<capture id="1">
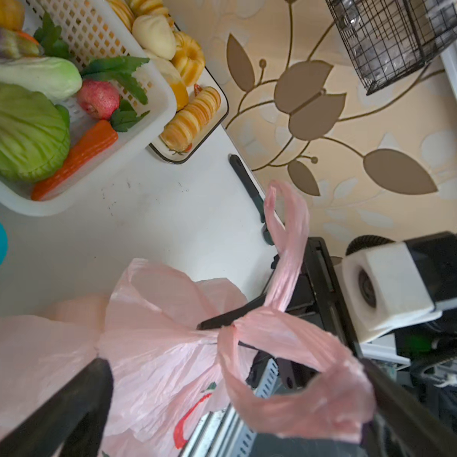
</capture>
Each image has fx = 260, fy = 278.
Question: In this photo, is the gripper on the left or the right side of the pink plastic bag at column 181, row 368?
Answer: right

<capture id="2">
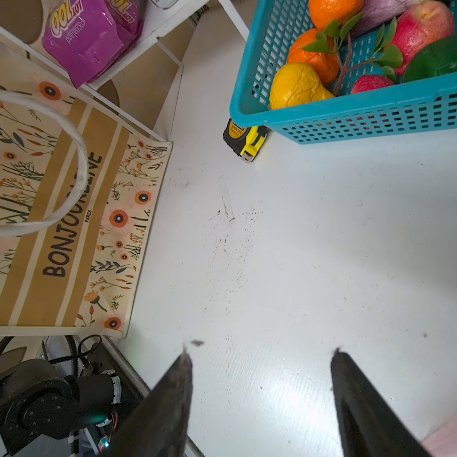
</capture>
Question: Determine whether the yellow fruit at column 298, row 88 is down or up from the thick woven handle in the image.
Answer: up

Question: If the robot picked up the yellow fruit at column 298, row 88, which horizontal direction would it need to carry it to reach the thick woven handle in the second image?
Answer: left

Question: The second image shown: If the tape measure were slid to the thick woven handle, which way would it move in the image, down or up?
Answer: down

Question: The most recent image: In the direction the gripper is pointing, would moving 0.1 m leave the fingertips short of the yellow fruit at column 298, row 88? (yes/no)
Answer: yes

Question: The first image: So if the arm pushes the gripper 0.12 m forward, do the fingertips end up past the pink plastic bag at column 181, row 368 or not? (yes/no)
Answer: yes

